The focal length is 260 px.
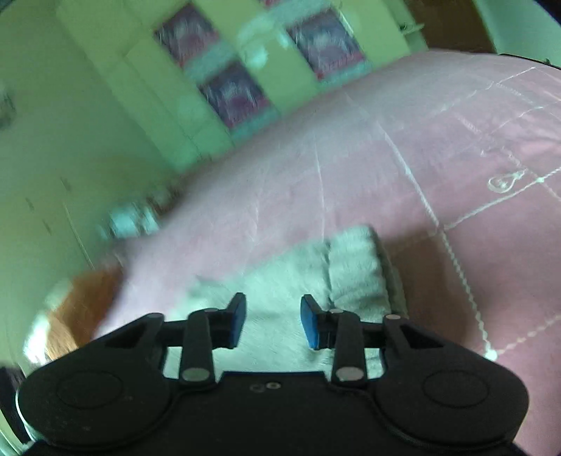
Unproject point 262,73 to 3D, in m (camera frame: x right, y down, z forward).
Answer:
(-0.111, -1.171, 1.542)

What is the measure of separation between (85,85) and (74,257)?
4.798 feet

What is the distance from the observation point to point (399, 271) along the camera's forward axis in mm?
217

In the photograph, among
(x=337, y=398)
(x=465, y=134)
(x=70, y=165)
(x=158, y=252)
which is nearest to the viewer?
(x=337, y=398)

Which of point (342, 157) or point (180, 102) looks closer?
point (342, 157)

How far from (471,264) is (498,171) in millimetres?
139

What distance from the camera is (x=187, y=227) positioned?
0.70 metres

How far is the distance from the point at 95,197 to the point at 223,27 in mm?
1409

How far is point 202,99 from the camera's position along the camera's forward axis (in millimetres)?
1687

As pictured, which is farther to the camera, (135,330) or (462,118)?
(462,118)

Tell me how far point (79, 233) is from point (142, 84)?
1.30m

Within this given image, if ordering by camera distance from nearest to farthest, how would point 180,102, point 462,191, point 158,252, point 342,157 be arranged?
point 462,191 → point 342,157 → point 158,252 → point 180,102

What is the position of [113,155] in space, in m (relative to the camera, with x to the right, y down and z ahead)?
(-1.167, -0.616, 1.512)

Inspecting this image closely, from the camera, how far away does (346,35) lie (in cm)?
129.7

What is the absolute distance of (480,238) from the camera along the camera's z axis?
18.2 centimetres

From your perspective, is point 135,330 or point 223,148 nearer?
point 135,330

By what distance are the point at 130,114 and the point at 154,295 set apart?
1.99m

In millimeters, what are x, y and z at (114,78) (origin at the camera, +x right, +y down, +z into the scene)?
(-1375, -1373, 1545)

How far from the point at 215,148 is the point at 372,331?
2.08m

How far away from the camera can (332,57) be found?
4.653ft

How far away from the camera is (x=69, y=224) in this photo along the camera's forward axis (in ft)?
3.55

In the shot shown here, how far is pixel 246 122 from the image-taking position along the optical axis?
1.79m

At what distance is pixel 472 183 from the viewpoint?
0.750 feet
